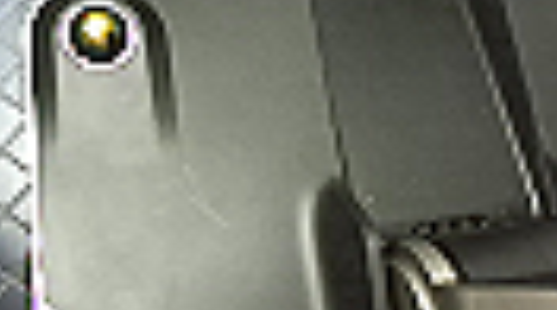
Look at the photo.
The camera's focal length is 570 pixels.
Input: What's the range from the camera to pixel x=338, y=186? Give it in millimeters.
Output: 430 millimeters.
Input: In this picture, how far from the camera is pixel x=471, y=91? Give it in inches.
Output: 20.9 inches.
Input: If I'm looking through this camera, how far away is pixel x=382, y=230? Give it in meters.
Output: 0.462 meters.
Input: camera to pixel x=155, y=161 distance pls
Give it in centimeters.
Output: 42.0 centimeters.
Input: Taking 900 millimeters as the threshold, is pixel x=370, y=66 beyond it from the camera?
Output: No.
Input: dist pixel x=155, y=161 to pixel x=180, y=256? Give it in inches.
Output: 2.8 inches.
